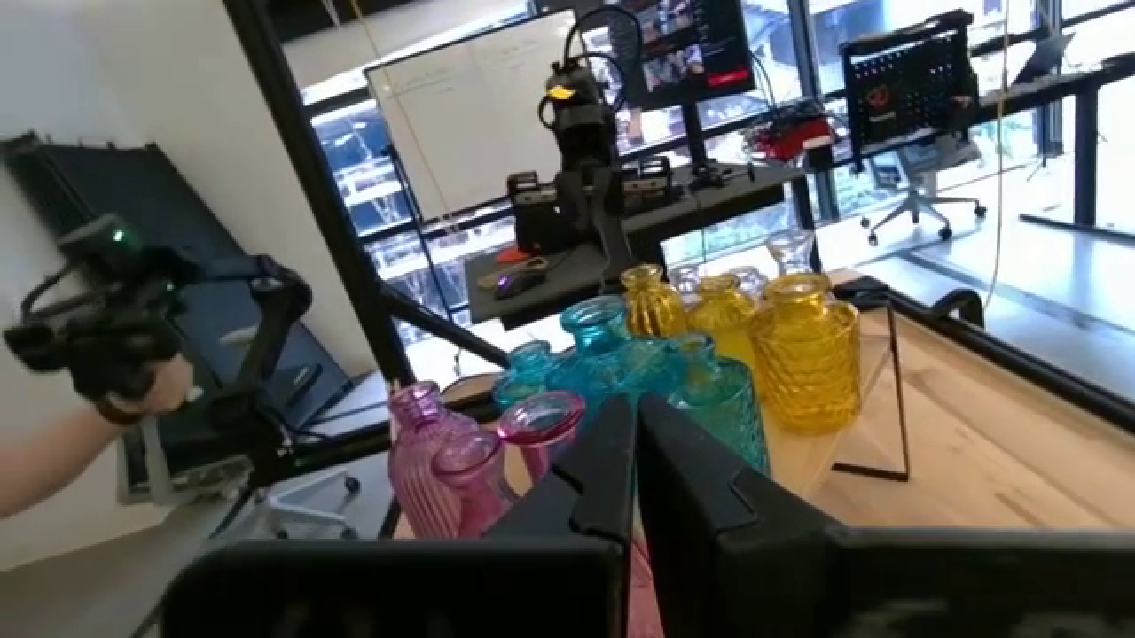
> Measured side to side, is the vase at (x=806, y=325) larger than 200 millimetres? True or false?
False
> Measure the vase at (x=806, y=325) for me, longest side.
109 millimetres
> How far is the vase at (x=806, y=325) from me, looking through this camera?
382 millimetres
